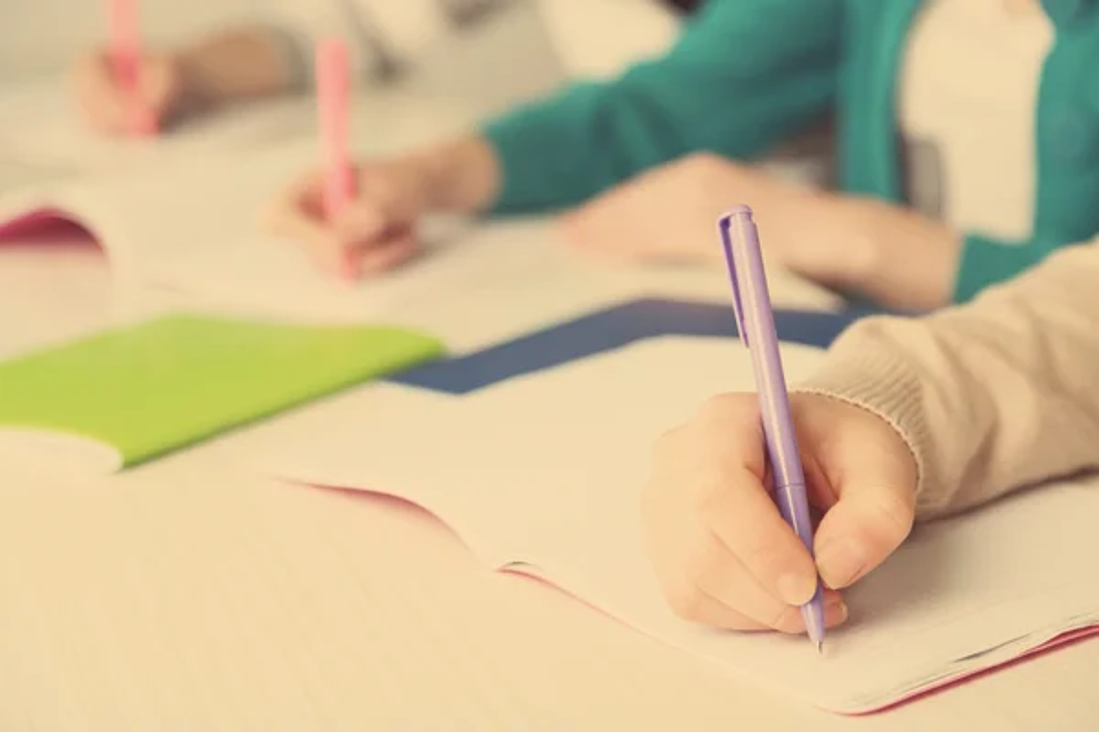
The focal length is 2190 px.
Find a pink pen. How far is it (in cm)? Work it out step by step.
Location: (336, 130)
Edges: (330, 39), (348, 277)
Apparent size = √((348 − 330)² + (277 − 39)²) = 239 px
True size ≈ 12.4 cm
Distance = focal length × true size ÷ apparent size = 2190 × 12.4 ÷ 239 = 113.6 cm
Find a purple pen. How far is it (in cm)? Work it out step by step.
Location: (770, 385)
Edges: (733, 209), (821, 648)
Apparent size = √((821 − 733)² + (648 − 209)²) = 448 px
True size ≈ 14.7 cm
Distance = focal length × true size ÷ apparent size = 2190 × 14.7 ÷ 448 = 71.9 cm
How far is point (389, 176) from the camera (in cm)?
120.1
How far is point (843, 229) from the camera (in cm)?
109.2
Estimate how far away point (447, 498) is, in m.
0.823
